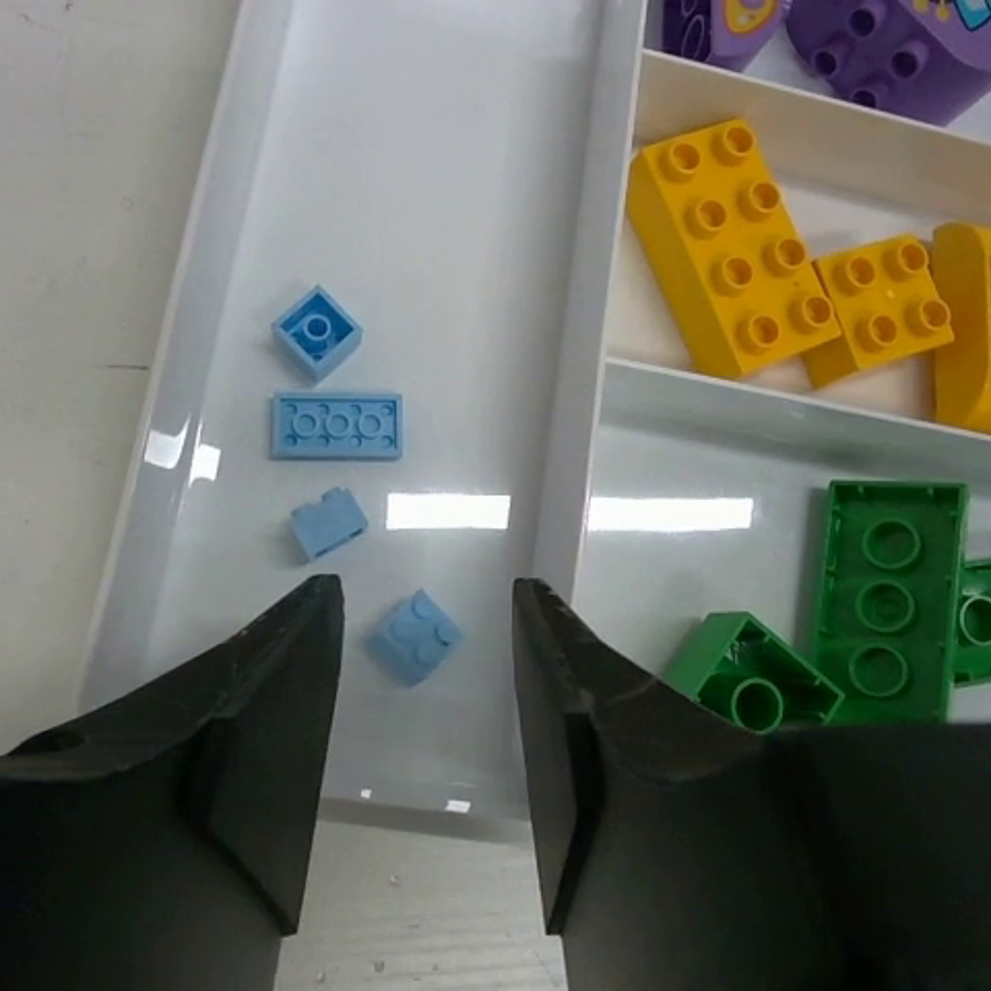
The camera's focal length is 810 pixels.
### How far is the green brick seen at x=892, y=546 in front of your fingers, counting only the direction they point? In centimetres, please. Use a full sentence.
Projected onto the approach axis, the distance from the fingertips to the green brick seen at x=892, y=546 comes to 3.8 cm.

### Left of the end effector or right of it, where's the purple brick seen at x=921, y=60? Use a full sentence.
The purple brick seen at x=921, y=60 lies to the gripper's right.

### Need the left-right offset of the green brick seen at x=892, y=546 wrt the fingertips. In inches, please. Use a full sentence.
For the fingers to line up with the green brick seen at x=892, y=546, the hand should shift 4.5 in right.

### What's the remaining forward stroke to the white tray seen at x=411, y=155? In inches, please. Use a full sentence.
The axial distance from the jaws to the white tray seen at x=411, y=155 is 5.1 in.

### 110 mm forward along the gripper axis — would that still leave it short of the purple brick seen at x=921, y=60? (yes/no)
Yes.

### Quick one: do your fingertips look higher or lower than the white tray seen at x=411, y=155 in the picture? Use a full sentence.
In the picture, the fingertips appear lower than the white tray seen at x=411, y=155.

